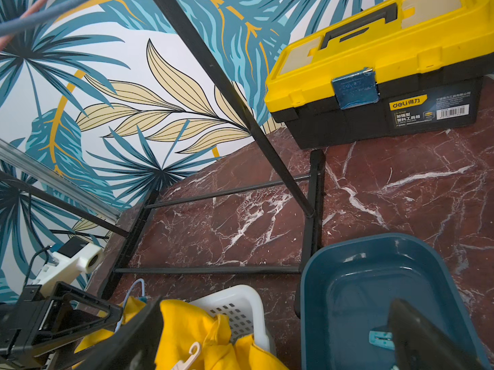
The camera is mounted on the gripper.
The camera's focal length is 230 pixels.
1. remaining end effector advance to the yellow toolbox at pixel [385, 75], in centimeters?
31.6 centimeters
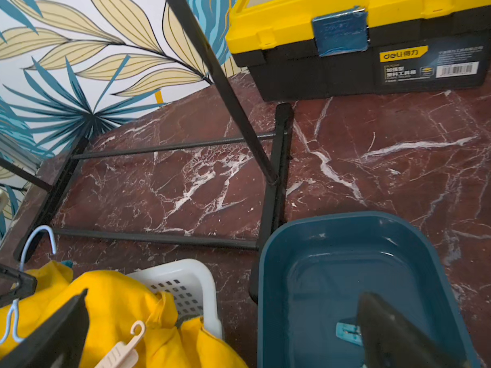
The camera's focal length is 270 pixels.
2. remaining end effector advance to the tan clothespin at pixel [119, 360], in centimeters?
6.5 centimeters
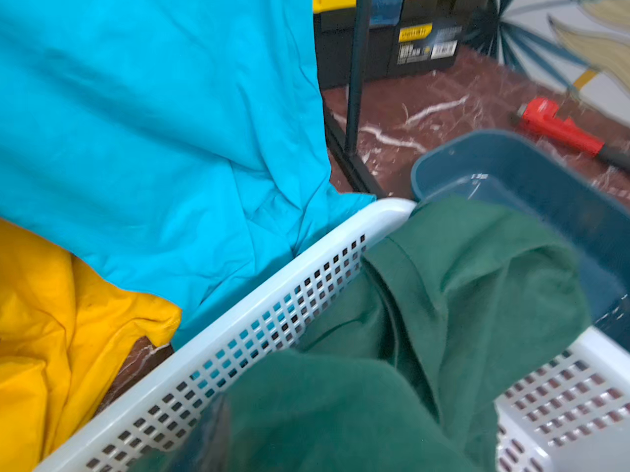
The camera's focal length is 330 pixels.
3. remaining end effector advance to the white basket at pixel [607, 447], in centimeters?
7.4 centimeters
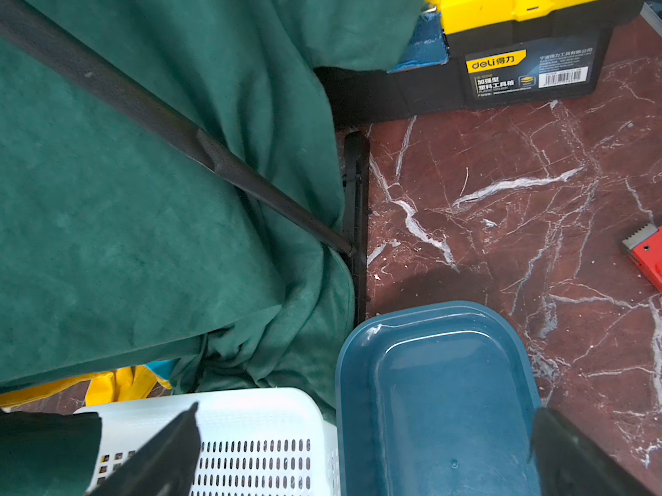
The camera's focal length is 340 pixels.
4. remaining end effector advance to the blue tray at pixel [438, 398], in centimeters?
16.3 centimeters
